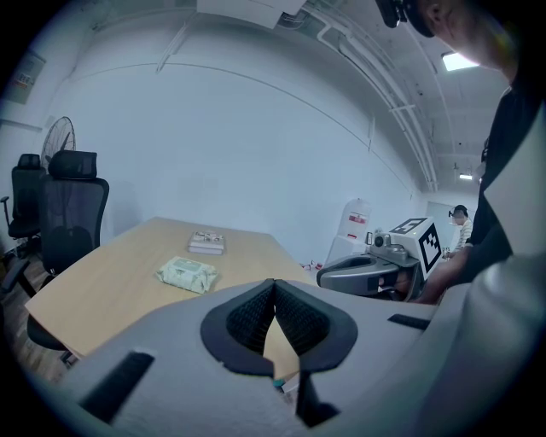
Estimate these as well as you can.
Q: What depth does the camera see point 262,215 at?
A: 114.1cm.
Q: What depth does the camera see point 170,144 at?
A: 76.9cm.
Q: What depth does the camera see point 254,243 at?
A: 88.2cm.
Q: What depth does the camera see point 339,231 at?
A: 150.6cm.
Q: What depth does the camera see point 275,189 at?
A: 114.0cm.
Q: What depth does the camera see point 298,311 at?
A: 6.8cm.
